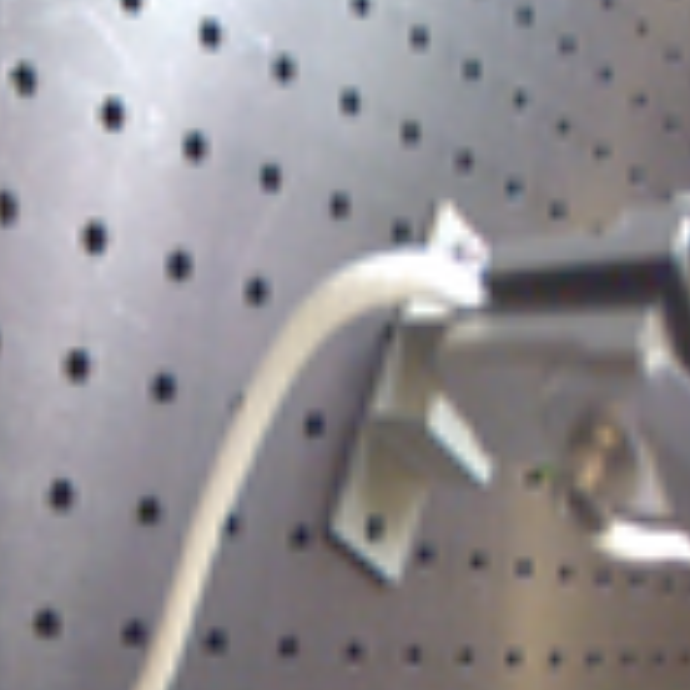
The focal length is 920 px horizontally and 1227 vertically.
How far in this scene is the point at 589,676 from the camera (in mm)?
350

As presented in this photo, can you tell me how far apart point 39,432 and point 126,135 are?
6.1 cm

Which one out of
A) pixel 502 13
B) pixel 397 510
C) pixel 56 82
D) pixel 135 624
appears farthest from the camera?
pixel 502 13

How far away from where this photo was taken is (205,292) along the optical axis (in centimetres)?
24.3

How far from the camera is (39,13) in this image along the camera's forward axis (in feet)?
0.699

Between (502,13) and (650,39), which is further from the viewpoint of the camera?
(650,39)

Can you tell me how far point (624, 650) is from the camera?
0.366 meters

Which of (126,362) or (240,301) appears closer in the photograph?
(126,362)

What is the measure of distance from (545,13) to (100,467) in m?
0.210

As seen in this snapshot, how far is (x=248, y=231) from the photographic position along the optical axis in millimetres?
252

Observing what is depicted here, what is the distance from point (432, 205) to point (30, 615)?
0.515 feet

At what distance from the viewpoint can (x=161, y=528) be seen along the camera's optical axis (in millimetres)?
235

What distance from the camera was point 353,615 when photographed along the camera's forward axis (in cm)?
27.5

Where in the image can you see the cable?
[205,502]

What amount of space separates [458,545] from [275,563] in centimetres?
7.3

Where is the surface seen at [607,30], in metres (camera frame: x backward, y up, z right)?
(-0.356, 0.096, 0.107)

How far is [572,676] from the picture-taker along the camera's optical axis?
343 millimetres

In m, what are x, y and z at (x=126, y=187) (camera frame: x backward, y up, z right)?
(-0.229, 0.030, -0.056)
